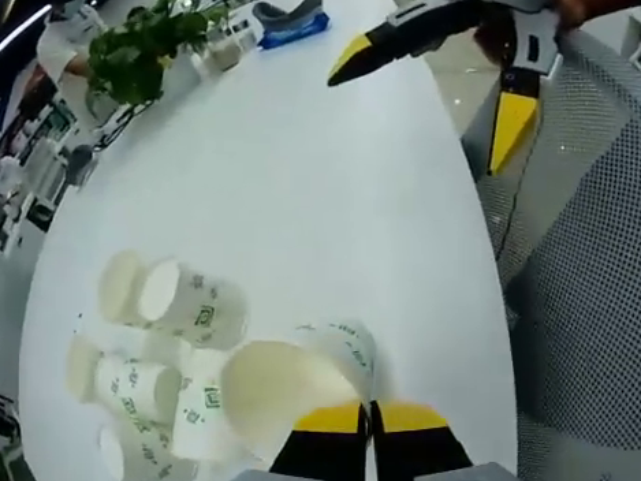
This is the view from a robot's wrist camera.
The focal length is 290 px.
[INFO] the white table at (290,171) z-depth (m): 0.325
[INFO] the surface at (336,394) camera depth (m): 0.093
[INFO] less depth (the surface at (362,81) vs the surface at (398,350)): surface at (398,350)
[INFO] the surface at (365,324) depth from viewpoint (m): 0.216
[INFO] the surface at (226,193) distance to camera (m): 0.346
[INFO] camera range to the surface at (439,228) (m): 0.234
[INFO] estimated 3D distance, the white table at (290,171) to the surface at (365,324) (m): 0.194
